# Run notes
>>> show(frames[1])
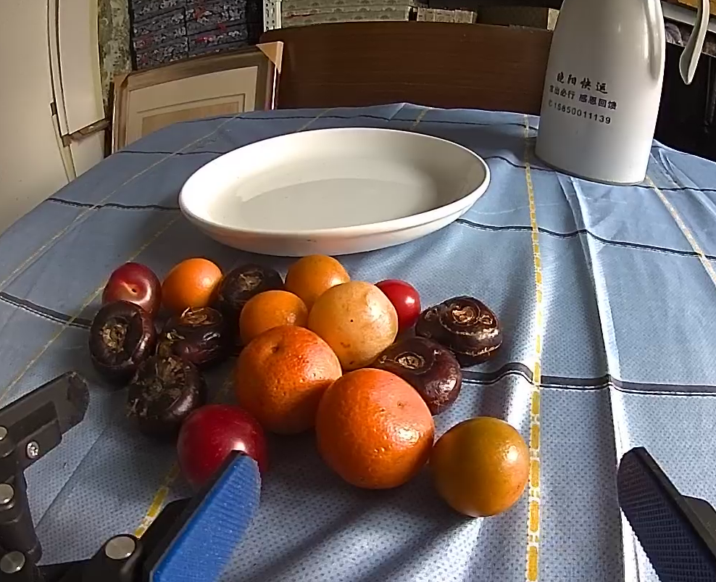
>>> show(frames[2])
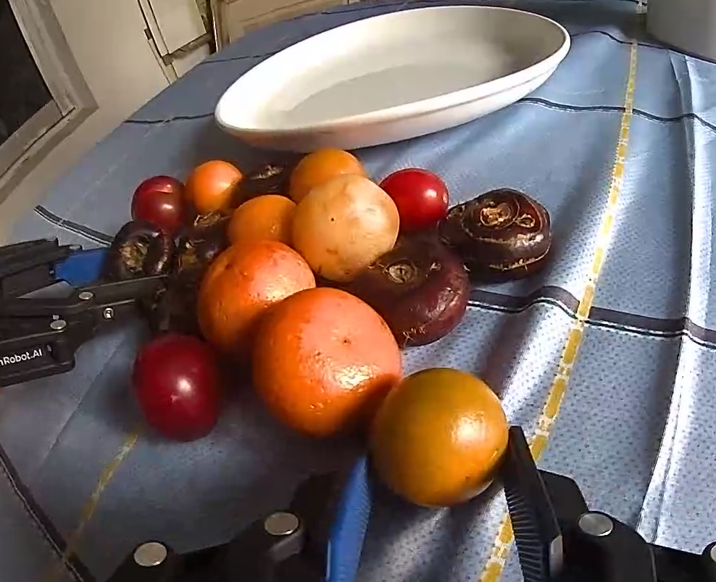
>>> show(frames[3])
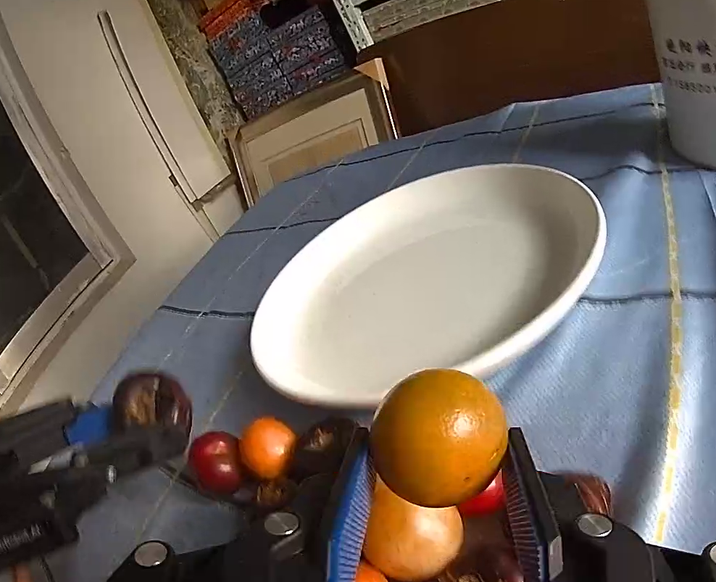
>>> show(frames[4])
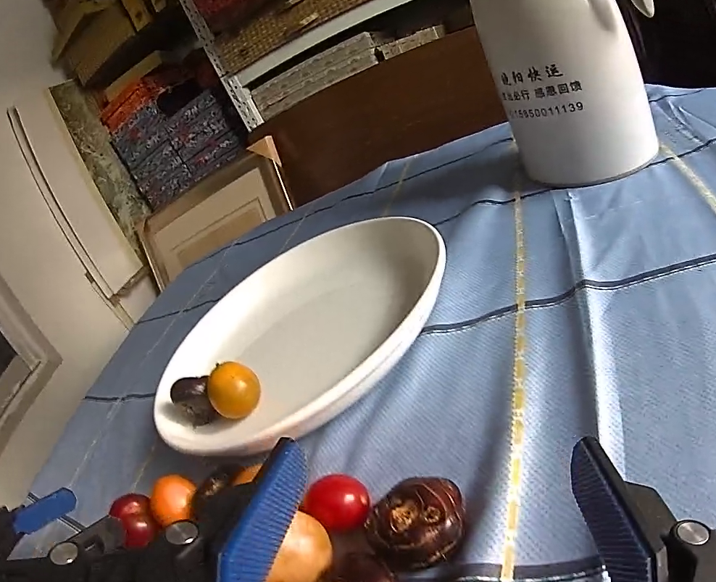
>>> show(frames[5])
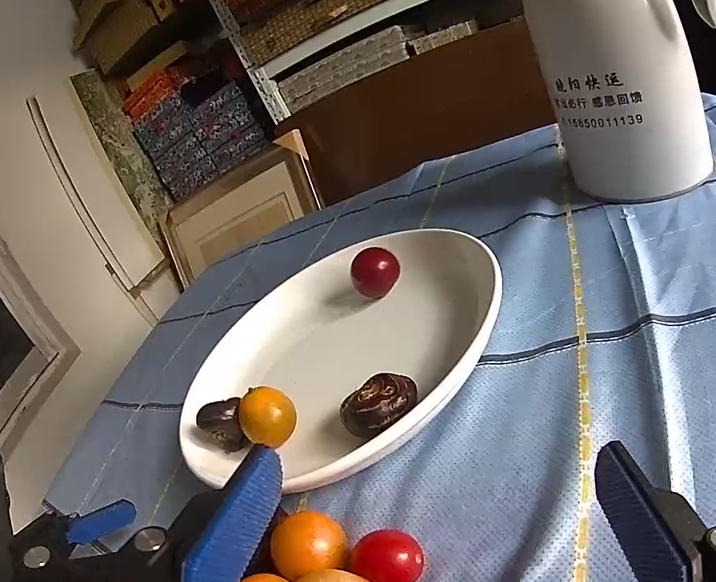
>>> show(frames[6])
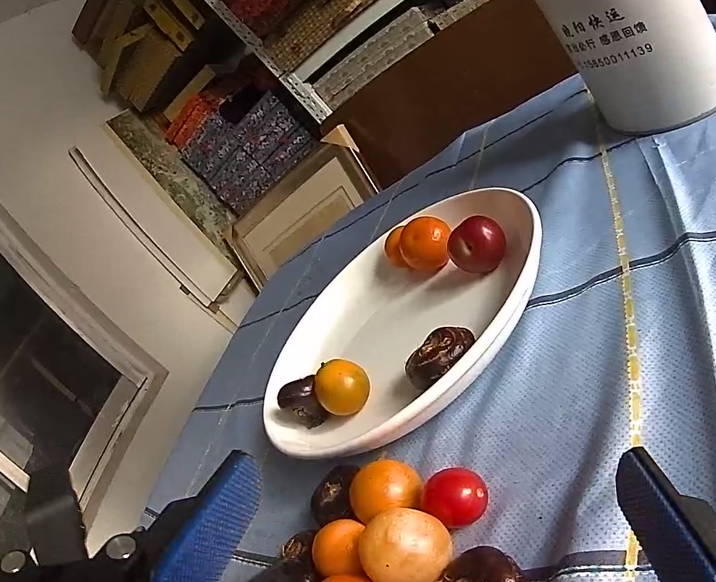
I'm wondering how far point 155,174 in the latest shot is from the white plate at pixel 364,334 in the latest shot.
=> 1.503 meters
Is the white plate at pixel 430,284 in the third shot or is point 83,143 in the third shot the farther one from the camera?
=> point 83,143 in the third shot
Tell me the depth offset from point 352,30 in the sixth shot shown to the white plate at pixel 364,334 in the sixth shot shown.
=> -0.708 meters
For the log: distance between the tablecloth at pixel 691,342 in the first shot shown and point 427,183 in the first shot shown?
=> 0.265 meters
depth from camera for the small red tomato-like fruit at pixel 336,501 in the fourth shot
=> 0.184 meters
